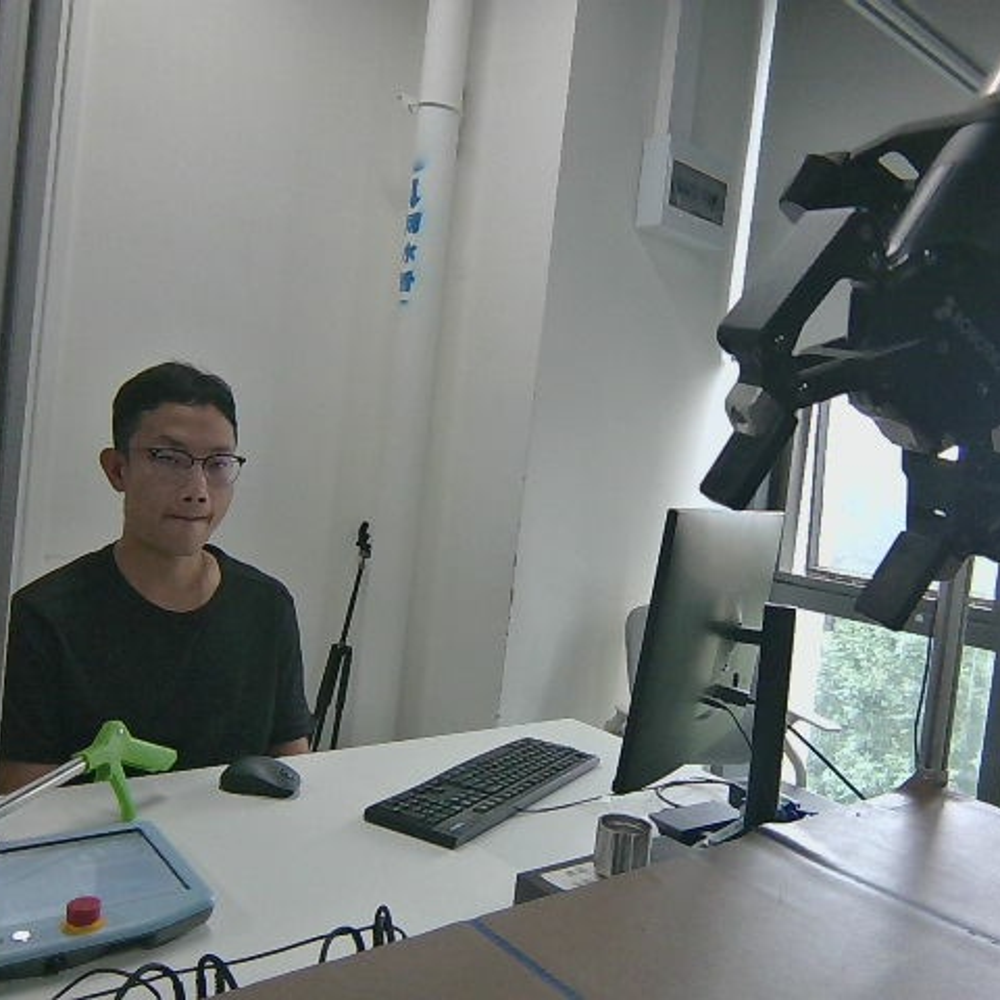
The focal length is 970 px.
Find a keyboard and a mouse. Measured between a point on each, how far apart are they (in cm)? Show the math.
Keyboard: pixel (446, 811), depth ≈ 126.6 cm
Mouse: pixel (253, 776), depth ≈ 129.0 cm
Offset in the image plane ≈ 26.3 cm
Depth offset = 129.0 − 126.6 = 2.4 cm
Distance = √(offset in the image plane² + depth offset²) = √(26.3² + 2.4²) = 26.4 cm
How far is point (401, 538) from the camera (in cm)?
273.3
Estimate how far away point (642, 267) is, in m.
2.686
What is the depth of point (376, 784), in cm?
138.2
